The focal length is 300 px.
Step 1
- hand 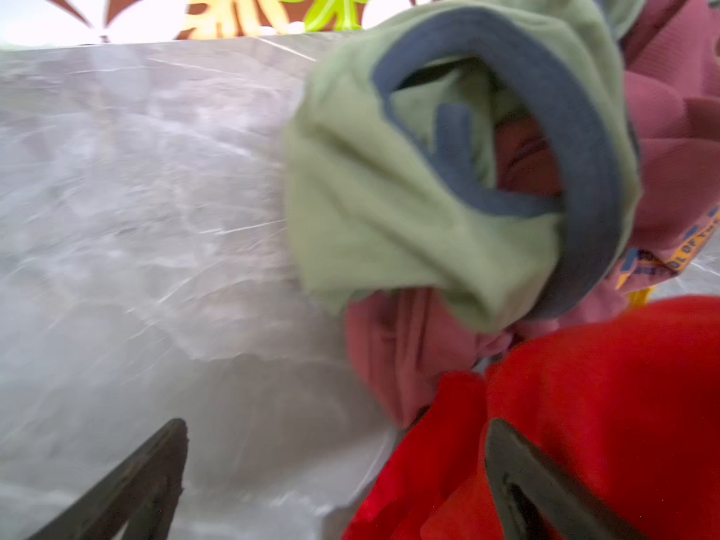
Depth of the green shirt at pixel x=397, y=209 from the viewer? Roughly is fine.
0.12 metres
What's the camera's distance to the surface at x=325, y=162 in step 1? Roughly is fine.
0.15 metres
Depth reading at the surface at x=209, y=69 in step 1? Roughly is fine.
0.36 metres
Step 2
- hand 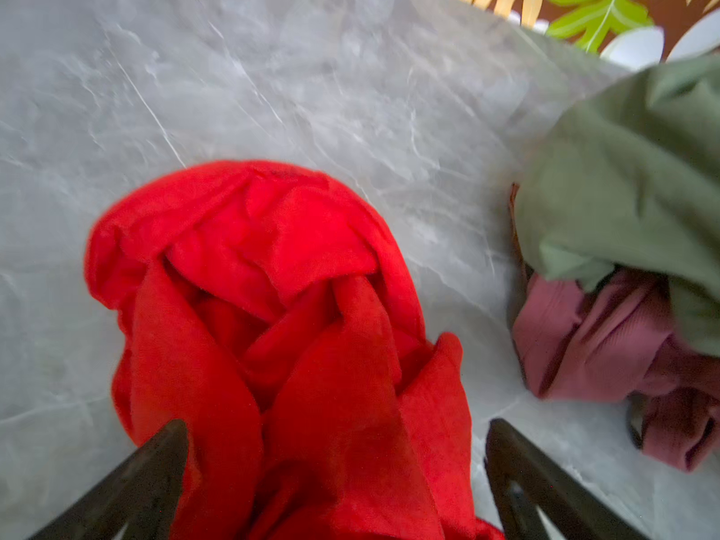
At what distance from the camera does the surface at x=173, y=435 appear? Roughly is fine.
0.08 metres
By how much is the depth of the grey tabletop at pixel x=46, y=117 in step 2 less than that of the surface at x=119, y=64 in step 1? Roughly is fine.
0.13 metres
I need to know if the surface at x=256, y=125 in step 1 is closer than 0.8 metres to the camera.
yes
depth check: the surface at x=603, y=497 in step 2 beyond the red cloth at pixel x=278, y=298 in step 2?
yes
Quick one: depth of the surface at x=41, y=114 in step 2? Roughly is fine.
0.20 metres
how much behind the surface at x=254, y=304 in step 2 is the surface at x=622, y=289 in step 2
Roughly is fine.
0.07 metres
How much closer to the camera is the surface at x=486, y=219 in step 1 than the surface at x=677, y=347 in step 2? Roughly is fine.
0.10 metres
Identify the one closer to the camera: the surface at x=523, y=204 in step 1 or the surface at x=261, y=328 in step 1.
the surface at x=523, y=204 in step 1
